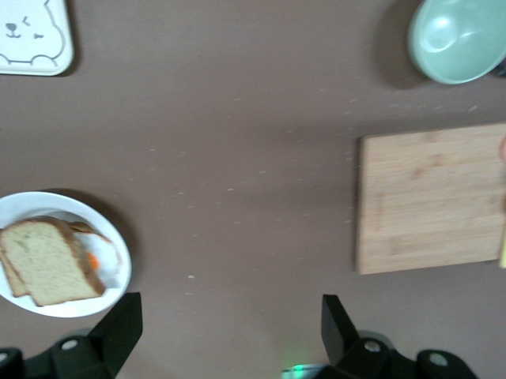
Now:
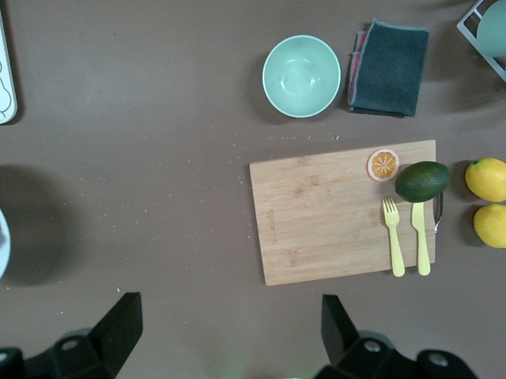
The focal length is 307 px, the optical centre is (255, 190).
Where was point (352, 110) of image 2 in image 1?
[500, 74]
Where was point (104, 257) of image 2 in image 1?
[177, 240]
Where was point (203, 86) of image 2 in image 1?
[319, 34]
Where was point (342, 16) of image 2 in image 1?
out of view
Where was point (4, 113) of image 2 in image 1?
[55, 60]
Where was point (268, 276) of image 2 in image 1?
[364, 265]
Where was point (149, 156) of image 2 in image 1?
[241, 124]
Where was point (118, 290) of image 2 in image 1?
[191, 276]
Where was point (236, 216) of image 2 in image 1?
[336, 198]
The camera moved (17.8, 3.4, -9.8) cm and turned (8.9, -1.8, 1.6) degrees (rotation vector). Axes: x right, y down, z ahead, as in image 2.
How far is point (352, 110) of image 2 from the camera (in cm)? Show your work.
In image 1: (500, 74)
Lens distortion: small
Corrected for the turn = (500, 74) rotated by (-8.9, 1.8, -1.6) degrees = (501, 117)
Disparity in x = 501 − 352 = 149 px
Pixels from centre = 501 − 255 = 246 px
Depth = (focal length × move right − pixels from centre × move ahead) ÷ disparity = (307 × 17.8 − 246 × (-9.8)) ÷ 149 = (5464.6 − (-2410.8)) ÷ 149 = 7875.4 ÷ 149 = 52.9 cm
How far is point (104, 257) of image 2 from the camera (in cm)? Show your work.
In image 1: (177, 240)
Lens distortion: small
Corrected for the turn = (177, 240) rotated by (-8.9, 1.8, -1.6) degrees = (187, 292)
Disparity in x = 187 − 104 = 83 px
Pixels from centre = 187 − 255 = -68 px
Depth = (focal length × move right − pixels from centre × move ahead) ÷ disparity = (307 × 17.8 − (-68) × (-9.8)) ÷ 83 = (5464.6 − 666.4) ÷ 83 = 4798.2 ÷ 83 = 57.8 cm
